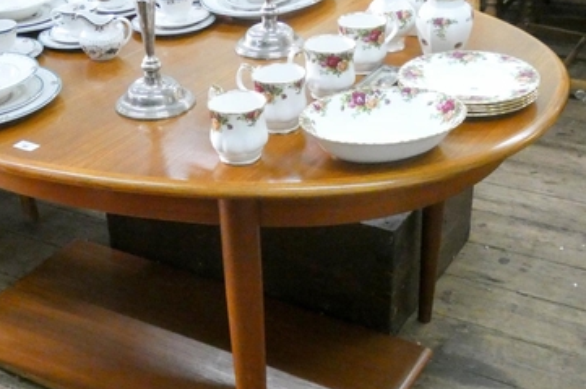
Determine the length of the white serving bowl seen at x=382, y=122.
Roughly 0.23 m at its longest.
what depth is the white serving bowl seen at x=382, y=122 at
Roughly 1.89 m from the viewpoint.
